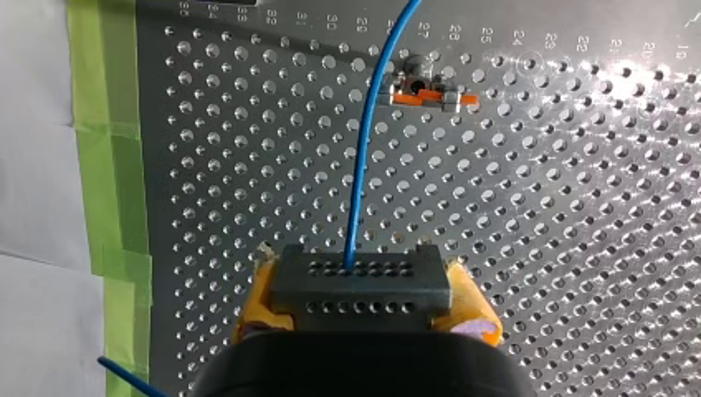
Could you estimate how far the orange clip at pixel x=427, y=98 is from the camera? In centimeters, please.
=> 18.1 cm.
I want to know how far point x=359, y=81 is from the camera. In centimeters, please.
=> 33.6 cm.
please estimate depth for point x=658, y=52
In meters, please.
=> 0.311 m.
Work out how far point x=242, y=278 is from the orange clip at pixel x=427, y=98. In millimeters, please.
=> 260 mm.
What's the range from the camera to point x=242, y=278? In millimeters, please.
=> 395 mm.
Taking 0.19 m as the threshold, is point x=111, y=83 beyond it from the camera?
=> Yes.
